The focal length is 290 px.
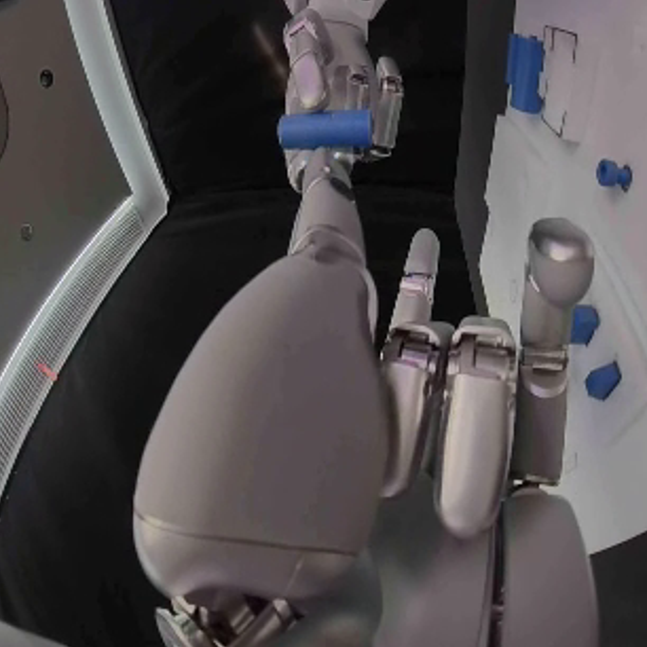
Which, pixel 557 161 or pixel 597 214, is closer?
pixel 597 214

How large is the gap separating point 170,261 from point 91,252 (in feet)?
1.492

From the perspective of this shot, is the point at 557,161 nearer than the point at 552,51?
No

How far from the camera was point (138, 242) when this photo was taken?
1.401 meters

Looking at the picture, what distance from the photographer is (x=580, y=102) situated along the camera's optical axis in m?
0.123

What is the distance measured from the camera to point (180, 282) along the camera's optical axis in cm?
112.2

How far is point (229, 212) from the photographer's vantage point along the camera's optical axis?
4.325ft

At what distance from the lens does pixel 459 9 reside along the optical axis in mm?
612

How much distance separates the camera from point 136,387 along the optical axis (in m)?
0.875

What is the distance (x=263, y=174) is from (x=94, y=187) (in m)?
0.850

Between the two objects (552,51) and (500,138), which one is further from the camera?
(500,138)

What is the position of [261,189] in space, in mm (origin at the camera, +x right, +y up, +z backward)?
(-319, 534, -1357)

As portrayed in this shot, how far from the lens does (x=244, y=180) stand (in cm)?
134.3

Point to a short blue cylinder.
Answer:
[322, 130]

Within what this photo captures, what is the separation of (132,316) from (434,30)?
1.452 m

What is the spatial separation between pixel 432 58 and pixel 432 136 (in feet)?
0.836

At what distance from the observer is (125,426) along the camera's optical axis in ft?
2.630

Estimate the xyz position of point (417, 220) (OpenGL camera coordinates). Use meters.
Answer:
(0.351, 0.305, -1.006)
